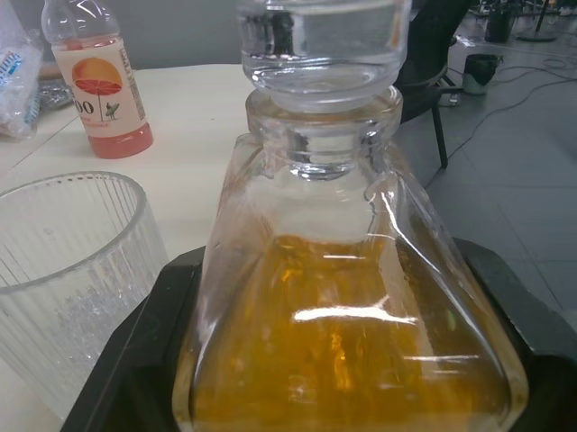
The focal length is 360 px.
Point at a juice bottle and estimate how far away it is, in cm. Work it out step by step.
Pixel: (81, 29)
Endpoints: (70, 85), (128, 61)
Apparent span = sqrt((128 - 70)^2 + (85 - 61)^2) = 63 px
Actual span: about 5.8 cm
Distance from the camera = focal length * actual span / apparent span = 360 * 5.8 / 63 = 33.1 cm
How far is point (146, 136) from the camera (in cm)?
37.2
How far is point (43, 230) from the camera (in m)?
0.15
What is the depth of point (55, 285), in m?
0.10
